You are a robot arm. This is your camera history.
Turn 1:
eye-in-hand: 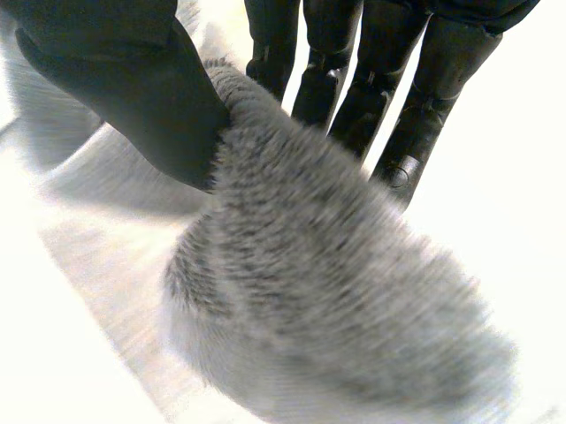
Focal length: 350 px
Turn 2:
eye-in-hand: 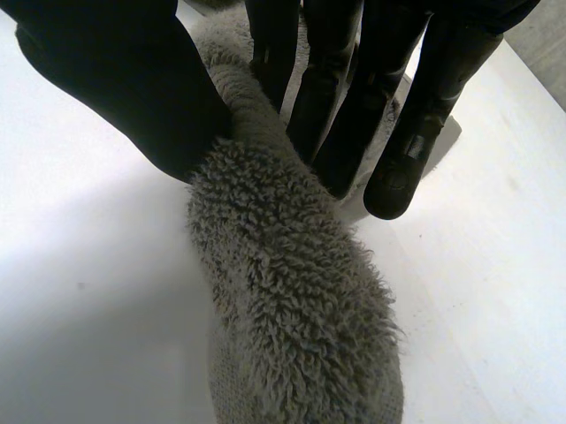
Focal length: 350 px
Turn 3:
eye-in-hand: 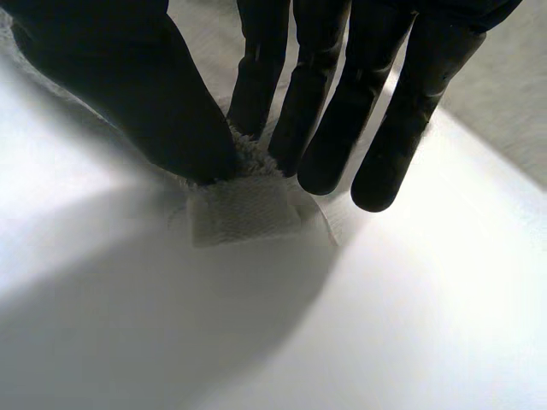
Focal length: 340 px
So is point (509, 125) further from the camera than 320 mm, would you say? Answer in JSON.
{"value": true}

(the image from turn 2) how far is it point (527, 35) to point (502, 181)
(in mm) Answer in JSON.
{"value_mm": 434}

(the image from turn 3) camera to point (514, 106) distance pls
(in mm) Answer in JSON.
{"value_mm": 505}

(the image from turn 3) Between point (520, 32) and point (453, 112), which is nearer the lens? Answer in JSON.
{"value": "point (520, 32)"}

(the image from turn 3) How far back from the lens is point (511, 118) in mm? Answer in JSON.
{"value_mm": 511}

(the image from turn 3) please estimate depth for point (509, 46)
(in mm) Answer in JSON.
{"value_mm": 485}

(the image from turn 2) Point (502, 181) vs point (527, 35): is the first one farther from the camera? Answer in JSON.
{"value": false}

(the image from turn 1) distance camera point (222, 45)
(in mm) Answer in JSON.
{"value_mm": 759}

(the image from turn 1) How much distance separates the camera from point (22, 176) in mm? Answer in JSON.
{"value_mm": 751}

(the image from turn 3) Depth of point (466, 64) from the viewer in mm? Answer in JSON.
{"value_mm": 521}

